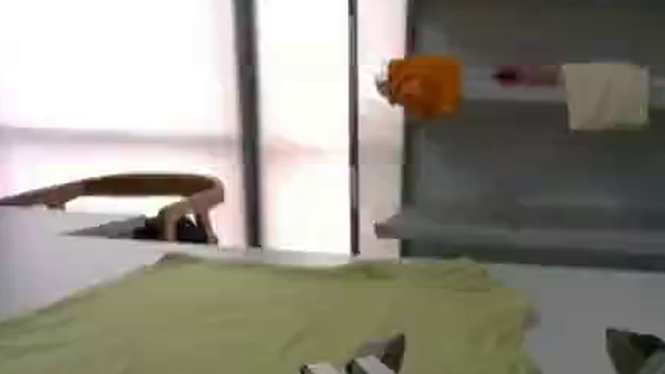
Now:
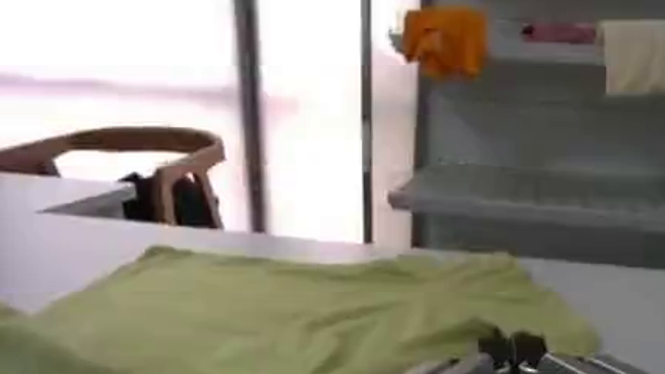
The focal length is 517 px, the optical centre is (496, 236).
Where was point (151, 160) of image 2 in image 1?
[155, 203]
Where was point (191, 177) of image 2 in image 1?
[193, 218]
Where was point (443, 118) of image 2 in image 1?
[427, 158]
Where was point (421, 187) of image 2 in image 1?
[407, 217]
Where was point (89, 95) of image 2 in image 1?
[99, 145]
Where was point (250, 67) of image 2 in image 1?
[251, 122]
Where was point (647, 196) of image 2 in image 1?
[615, 222]
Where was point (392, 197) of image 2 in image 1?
[379, 226]
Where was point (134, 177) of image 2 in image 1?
[139, 218]
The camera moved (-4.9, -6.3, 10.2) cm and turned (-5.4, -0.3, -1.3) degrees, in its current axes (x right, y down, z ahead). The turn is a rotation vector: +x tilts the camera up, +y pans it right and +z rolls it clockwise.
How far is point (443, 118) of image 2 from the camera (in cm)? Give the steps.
Same point in image 1: (427, 158)
Lens distortion: small
Without the rotation = (427, 158) rotated by (5.4, 0.3, 1.3) degrees = (431, 106)
Shift in x = 431 - 443 = -12 px
Pixels from centre = 431 - 496 = -65 px
Depth = (focal length * move right - pixels from centre * move ahead) / shift = (517 * (-4.9) - (-65) * 10.2) / (-12) = (-2533.3 - (-663)) / (-12) = -1870.3 / (-12) = 155.9 cm
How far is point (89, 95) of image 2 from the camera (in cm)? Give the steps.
Same point in image 1: (99, 145)
Lens distortion: too large to triangulate
Depth ≈ 192.3 cm
